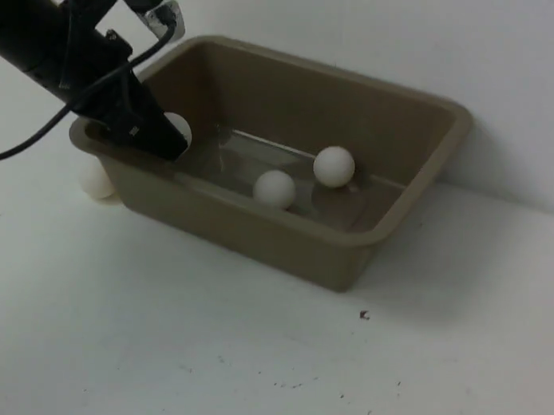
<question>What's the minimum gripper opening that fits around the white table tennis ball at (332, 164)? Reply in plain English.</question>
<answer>0.039 metres, roughly.</answer>
